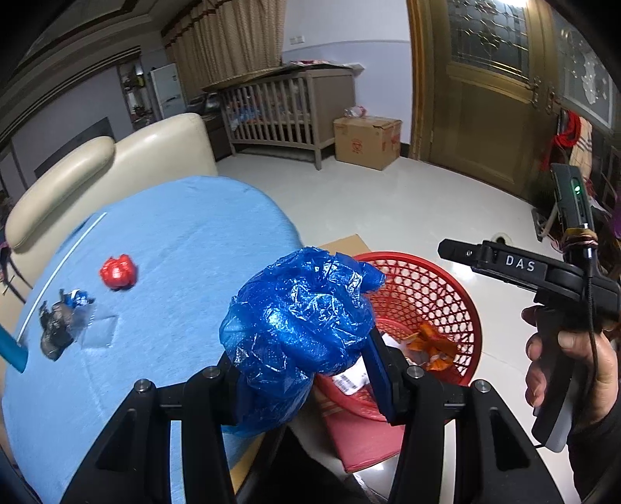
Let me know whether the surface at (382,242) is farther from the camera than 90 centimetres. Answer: Yes.
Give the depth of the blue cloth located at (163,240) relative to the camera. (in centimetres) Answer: 36.2 centimetres.
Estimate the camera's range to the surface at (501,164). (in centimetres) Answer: 139.2 centimetres.
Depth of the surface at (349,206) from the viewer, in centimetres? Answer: 146.0 centimetres.
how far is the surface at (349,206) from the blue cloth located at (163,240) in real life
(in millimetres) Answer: 1255 millimetres.
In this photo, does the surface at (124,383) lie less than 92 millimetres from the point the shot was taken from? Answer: No.
